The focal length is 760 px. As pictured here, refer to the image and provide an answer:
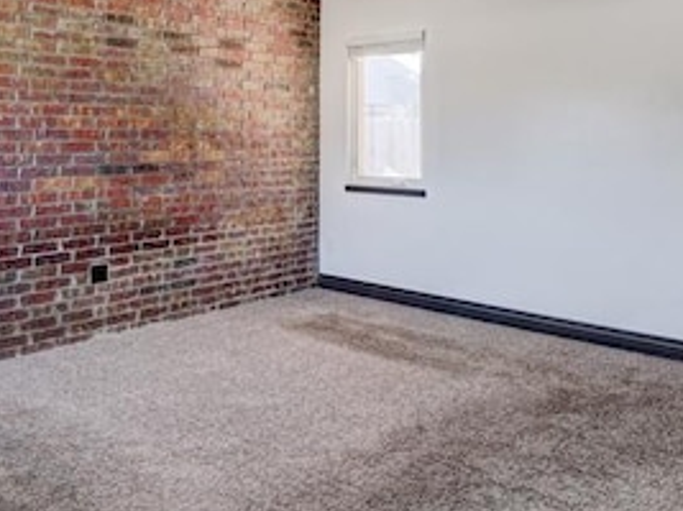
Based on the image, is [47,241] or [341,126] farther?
[341,126]

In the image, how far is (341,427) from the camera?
337cm

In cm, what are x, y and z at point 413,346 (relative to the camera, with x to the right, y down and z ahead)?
(41, 51, 467)

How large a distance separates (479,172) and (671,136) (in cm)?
124

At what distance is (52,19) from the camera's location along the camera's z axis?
4.16m

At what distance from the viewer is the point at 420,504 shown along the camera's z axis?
107 inches

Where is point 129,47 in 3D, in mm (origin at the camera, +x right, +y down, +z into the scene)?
(-1354, -1325, 4588)

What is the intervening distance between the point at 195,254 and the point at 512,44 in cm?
256

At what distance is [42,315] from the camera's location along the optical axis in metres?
4.41

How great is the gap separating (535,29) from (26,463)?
3821 mm

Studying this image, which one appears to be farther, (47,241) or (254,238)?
(254,238)

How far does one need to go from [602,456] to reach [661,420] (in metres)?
0.57

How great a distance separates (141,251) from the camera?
16.0 feet

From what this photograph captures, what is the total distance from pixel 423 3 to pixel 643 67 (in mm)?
1619

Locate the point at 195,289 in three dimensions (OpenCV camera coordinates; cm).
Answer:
(-102, 22, 528)

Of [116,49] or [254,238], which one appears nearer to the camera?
[116,49]

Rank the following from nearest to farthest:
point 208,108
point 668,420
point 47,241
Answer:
point 668,420 < point 47,241 < point 208,108

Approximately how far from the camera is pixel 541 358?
4.49m

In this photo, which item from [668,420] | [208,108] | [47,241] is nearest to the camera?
[668,420]

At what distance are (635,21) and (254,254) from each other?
3.01m

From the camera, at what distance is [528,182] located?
5.00 m

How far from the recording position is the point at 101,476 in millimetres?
2849

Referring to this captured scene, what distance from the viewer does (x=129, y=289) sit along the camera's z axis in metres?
4.84
